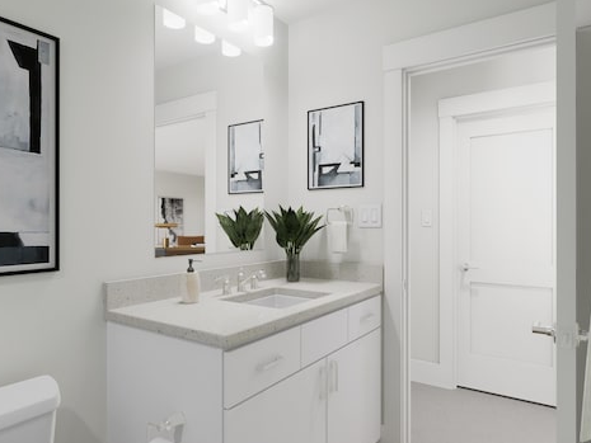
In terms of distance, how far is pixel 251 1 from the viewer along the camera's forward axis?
2.26 metres

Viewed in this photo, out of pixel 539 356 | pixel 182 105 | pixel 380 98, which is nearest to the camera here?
pixel 182 105

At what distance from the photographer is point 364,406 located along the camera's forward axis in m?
2.11

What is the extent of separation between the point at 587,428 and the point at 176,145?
171 cm

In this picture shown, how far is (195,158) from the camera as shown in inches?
80.3

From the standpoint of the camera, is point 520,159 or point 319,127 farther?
point 520,159

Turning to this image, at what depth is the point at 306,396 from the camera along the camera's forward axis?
1.66 meters

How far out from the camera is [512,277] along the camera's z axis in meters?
3.09

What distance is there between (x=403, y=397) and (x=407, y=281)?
0.62 meters

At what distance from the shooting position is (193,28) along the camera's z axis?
1.98 m

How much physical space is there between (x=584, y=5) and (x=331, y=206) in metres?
1.40

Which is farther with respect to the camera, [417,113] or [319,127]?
[417,113]

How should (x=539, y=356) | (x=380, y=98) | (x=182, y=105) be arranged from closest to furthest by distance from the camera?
(x=182, y=105), (x=380, y=98), (x=539, y=356)

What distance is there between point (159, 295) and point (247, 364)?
581 millimetres

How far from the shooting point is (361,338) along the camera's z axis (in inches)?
82.3

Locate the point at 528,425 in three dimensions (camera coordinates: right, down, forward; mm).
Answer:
(1412, 1248, 2692)

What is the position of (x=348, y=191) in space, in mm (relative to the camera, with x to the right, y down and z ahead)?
(298, -173, 2442)

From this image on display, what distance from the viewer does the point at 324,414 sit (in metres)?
1.79

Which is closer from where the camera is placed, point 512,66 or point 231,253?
point 231,253

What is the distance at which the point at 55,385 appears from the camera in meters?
1.25

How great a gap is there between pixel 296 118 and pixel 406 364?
154cm

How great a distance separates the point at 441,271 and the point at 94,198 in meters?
2.60

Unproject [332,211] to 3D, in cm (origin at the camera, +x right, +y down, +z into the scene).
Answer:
(21, -6, 248)
